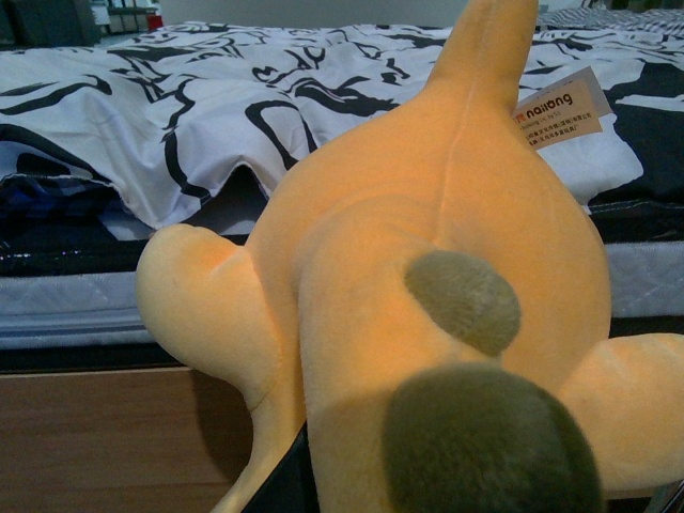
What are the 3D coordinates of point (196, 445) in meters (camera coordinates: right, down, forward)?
(-0.098, 0.124, 0.284)

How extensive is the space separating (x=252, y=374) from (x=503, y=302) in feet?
0.240

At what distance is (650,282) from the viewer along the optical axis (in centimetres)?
25.4

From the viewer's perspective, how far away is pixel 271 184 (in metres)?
0.224

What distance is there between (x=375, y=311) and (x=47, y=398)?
28.1 centimetres

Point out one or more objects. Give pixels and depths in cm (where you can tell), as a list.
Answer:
- black-and-white duvet (204, 96): 29.6 cm
- orange plush animal (428, 214)

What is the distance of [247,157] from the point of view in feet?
0.712

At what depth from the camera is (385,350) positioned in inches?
2.48

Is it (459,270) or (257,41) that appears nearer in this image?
(459,270)

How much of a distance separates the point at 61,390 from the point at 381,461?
27.2 cm

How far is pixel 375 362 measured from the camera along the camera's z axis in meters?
0.063

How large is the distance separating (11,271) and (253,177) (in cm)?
13.7

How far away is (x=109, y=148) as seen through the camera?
21.8cm

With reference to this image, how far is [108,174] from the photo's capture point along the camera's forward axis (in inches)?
8.24

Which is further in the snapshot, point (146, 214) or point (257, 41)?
point (257, 41)

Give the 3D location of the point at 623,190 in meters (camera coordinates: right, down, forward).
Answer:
(0.159, -0.039, 0.237)

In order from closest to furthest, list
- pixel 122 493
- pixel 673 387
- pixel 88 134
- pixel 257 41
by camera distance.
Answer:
pixel 673 387 → pixel 88 134 → pixel 122 493 → pixel 257 41

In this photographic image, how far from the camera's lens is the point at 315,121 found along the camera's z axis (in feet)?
0.944
